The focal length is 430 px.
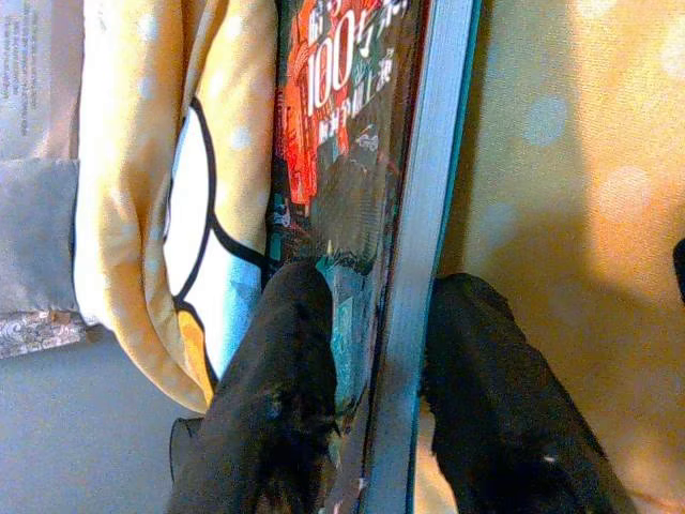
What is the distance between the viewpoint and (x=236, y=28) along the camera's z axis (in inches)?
8.02

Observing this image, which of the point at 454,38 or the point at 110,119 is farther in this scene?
the point at 110,119

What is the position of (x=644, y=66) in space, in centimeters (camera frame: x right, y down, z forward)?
(5.8, -3.6, 8.3)

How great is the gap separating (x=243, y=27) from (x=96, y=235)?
156 mm

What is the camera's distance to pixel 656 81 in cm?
8.2

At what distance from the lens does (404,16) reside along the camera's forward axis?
3.43 inches

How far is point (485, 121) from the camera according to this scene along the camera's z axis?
9.9 centimetres

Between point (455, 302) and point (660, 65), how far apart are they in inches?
2.31

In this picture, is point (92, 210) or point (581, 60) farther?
point (92, 210)

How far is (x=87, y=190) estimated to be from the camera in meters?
0.266

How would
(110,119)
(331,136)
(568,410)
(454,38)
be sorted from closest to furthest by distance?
(568,410) < (454,38) < (331,136) < (110,119)

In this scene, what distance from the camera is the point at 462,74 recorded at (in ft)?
0.281

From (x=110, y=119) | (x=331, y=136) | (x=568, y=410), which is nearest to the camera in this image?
(x=568, y=410)

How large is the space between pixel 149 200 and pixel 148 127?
0.054 meters

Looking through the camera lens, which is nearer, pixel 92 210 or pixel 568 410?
pixel 568 410

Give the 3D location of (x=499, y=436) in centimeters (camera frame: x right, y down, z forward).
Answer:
(2.3, 2.6, 6.2)

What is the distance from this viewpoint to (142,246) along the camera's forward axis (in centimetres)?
29.8

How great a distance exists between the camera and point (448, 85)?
3.33 inches

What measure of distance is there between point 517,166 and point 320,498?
0.255ft

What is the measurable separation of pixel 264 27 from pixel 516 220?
164mm

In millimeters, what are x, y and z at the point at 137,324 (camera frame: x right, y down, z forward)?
(-152, 52, 325)

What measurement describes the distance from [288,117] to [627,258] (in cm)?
15.2

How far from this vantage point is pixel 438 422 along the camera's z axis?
0.259 ft
